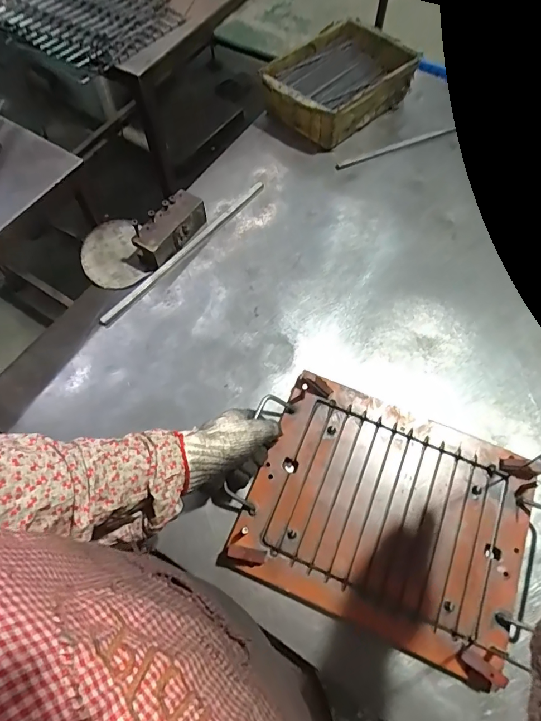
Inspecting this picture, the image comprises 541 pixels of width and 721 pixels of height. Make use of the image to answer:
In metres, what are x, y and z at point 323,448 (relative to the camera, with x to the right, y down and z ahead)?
(0.065, 0.109, 0.524)

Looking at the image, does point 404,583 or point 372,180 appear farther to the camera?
point 372,180

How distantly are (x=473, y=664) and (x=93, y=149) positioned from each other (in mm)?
2096

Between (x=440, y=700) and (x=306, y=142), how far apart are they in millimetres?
828

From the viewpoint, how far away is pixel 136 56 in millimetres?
758

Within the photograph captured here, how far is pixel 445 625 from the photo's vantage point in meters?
0.451

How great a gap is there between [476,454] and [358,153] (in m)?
0.556

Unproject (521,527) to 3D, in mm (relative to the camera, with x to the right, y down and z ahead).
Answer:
(289, 193, 492)

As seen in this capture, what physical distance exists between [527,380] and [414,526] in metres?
0.261

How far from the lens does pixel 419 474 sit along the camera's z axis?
513mm

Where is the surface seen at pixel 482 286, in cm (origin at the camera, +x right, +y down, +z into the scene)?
(32.7, -11.4, 65.9)

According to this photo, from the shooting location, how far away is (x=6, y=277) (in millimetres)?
1498

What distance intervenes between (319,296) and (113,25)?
64.6cm

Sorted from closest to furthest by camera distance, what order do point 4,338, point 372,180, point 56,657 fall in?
point 56,657 < point 372,180 < point 4,338

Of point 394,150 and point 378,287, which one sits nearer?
point 378,287

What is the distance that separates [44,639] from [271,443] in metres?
0.379

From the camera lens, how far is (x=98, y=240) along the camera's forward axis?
65.5 cm

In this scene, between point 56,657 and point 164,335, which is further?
point 164,335

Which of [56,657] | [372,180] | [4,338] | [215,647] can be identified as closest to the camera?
[56,657]

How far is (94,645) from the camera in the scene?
0.554ft

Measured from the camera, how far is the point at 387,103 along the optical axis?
2.618 feet

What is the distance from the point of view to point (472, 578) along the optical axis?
469 mm

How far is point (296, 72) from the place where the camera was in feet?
2.564
